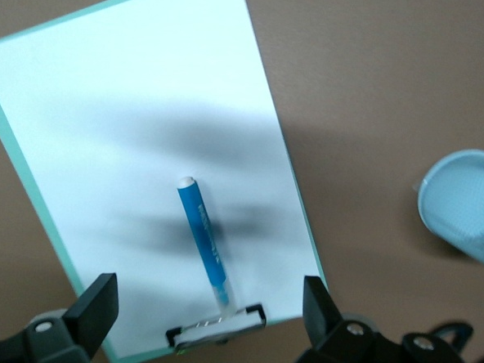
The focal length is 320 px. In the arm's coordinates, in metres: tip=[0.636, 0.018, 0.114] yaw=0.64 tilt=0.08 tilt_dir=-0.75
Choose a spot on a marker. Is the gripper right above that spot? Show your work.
Marker: at (203, 244)
Spot straight below the gripper: (218, 212)
Offset right in the image ≈ -0.013 m
Offset up in the image ≈ -0.024 m
Image right, in the arm's axes = (cos(yaw), sin(yaw)) = (cos(0.64), sin(0.64)) = (0.802, 0.597)
Image up, in the arm's axes = (-sin(yaw), cos(yaw)) = (-0.597, 0.802)
Move = offset right * image right + offset up * image up = -0.013 * (0.802, 0.597) + (-0.024) * (-0.597, 0.802) = (0.004, -0.027) m
Goal = tip + move = (0.636, 0.018) + (0.004, -0.027) = (0.640, -0.009) m
Distance to move = sqrt(0.004^2 + (-0.027)^2) = 0.027 m
Lined up (within 0.02 m)? 0.027 >= 0.02, so no
